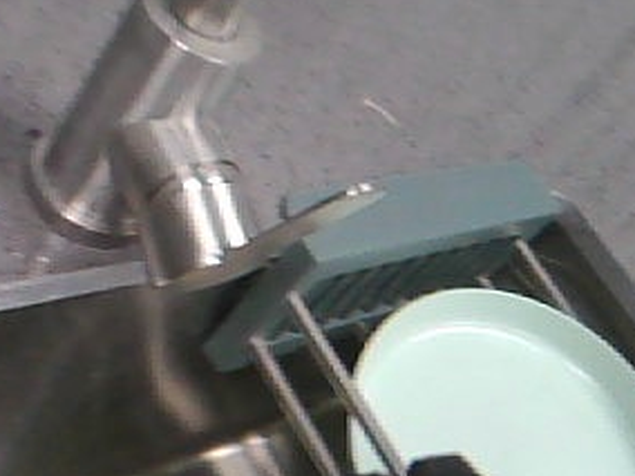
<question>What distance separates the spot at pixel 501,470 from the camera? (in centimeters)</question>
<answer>53.6 centimeters</answer>
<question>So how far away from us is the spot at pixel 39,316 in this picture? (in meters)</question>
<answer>0.380 meters</answer>
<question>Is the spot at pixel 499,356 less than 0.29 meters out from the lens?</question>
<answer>nope</answer>
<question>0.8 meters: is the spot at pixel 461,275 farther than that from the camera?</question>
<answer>nope</answer>
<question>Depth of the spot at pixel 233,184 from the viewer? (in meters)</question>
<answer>0.364 meters</answer>
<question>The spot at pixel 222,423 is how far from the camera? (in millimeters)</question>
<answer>574 millimeters</answer>
